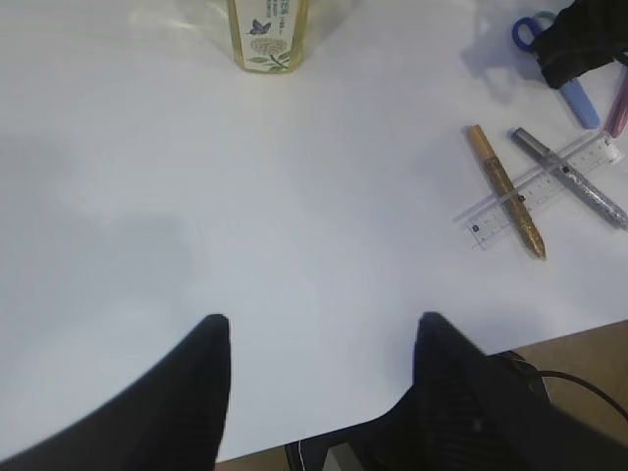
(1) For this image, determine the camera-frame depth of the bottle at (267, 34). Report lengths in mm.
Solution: The camera is separated from the bottle at (267, 34) by 361 mm.
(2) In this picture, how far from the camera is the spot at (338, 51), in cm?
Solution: The depth of the spot at (338, 51) is 43.6 cm.
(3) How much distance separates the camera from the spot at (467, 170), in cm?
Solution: The spot at (467, 170) appears at a camera distance of 42.7 cm.
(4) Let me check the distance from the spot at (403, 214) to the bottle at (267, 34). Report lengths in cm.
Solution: The estimated distance from the bottle at (267, 34) to the spot at (403, 214) is 18.1 cm.
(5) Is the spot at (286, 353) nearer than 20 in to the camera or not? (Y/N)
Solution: Y.
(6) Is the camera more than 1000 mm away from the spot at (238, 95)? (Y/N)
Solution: N.
